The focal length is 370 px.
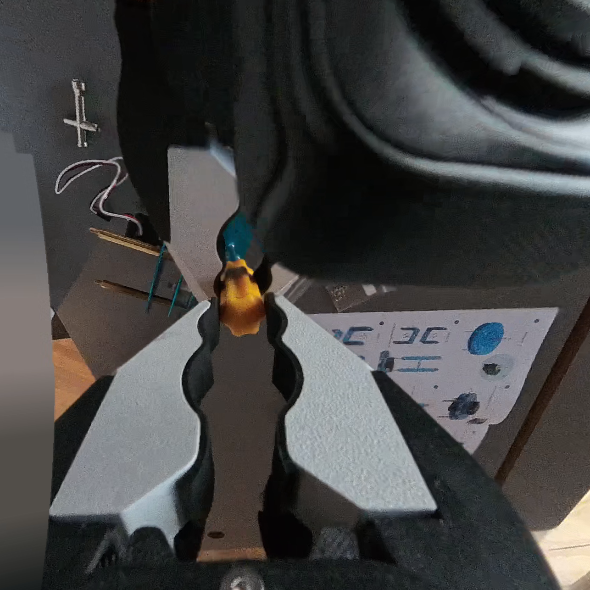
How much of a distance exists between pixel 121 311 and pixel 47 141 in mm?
175

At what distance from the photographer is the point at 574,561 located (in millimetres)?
3829

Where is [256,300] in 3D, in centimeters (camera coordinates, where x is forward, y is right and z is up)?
(14.4, -1.6, -0.3)

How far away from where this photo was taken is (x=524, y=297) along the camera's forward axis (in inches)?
17.21

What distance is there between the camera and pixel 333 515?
0.209 feet

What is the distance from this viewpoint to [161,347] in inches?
3.92

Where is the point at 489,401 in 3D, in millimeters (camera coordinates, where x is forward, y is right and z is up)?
(511, 250, -145)

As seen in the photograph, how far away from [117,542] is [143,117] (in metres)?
0.11

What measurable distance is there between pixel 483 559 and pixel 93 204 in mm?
350

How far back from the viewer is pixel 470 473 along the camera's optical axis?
0.235 ft

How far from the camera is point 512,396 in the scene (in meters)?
0.51

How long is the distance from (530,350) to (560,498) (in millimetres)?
434

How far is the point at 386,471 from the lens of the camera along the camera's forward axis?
2.76 inches

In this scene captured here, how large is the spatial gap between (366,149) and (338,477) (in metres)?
0.06

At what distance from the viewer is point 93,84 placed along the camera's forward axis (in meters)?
0.28

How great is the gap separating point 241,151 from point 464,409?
1.789ft

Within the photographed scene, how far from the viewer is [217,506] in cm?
64.5

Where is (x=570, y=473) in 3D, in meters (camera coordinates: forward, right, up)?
(0.663, 0.458, -0.308)
